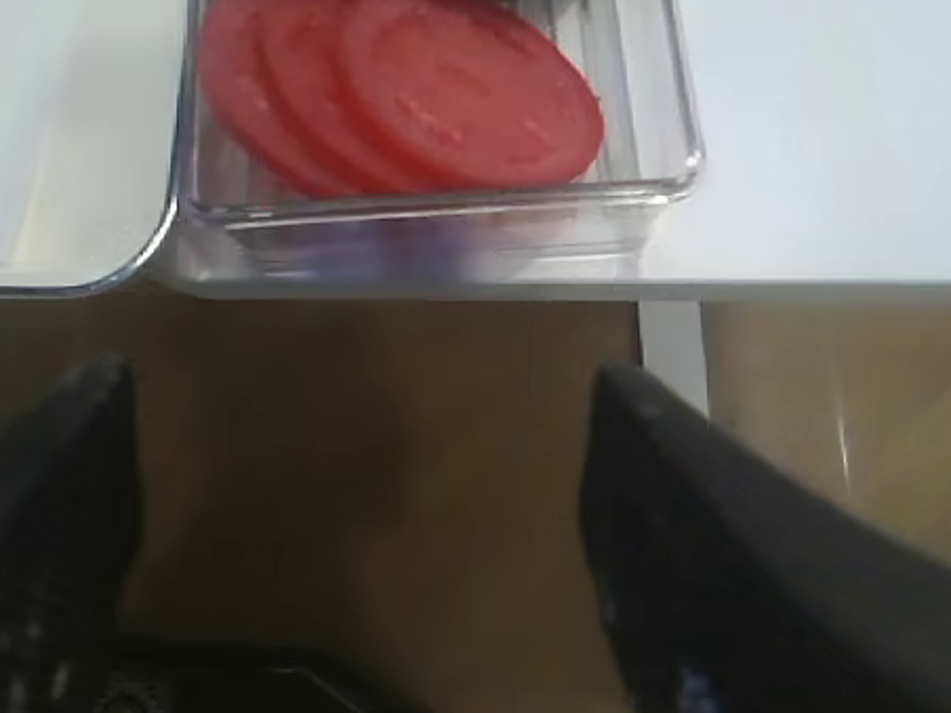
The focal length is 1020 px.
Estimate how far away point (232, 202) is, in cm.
26.6
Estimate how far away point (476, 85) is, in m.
0.291
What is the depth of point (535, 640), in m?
1.066
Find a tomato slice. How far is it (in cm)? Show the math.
Position in the image: (455, 83)
Edge pixels: (348, 15), (585, 168)
Apparent size = sqrt((585 - 348)^2 + (168 - 15)^2) = 282 px
Actual size: about 7.9 cm
Depth = focal length * actual size / apparent size = 1020 * 7.9 / 282 = 28.6 cm
